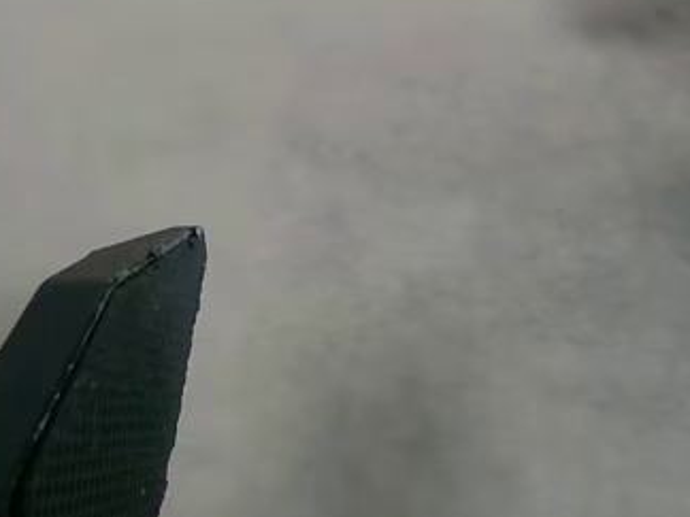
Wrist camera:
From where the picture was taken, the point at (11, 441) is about 6cm away.
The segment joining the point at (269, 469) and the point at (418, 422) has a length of 3cm.
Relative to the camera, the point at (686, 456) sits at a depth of 16cm.
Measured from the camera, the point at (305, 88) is 20cm away.
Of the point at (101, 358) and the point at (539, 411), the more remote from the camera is the point at (539, 411).
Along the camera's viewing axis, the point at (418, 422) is 15cm out.
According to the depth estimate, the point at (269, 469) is 15cm from the camera.
